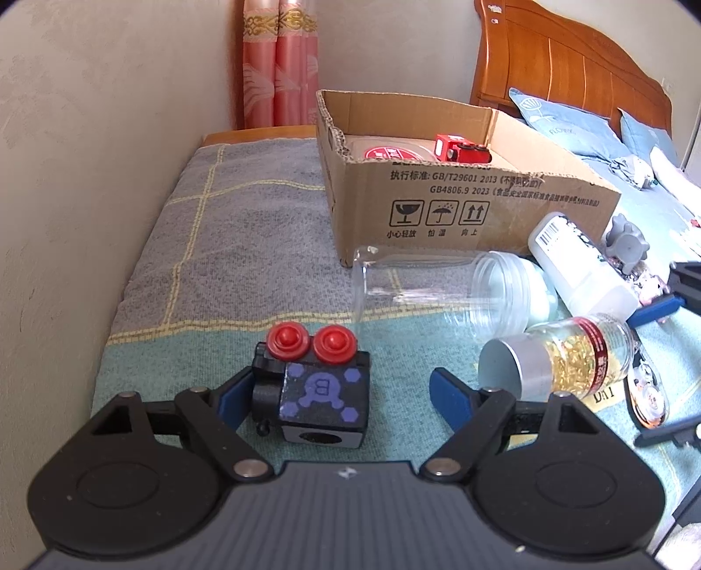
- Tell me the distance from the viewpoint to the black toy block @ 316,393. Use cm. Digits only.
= 12.5
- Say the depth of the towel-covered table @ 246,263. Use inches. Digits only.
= 8.4
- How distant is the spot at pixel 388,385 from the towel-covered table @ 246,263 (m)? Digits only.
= 0.124
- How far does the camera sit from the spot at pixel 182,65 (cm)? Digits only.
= 28.0
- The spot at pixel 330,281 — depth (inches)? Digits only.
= 8.2
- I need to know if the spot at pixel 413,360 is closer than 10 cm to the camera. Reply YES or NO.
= NO.
